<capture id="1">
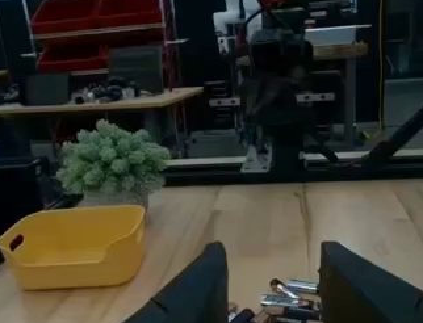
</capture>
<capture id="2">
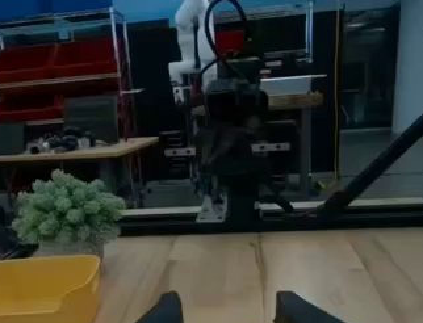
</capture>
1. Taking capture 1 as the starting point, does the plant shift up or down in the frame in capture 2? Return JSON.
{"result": "down"}
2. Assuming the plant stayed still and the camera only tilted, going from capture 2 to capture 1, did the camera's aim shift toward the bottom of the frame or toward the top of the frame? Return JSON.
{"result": "toward the bottom of the frame"}
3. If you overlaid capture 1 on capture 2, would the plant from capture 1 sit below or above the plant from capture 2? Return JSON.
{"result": "above"}
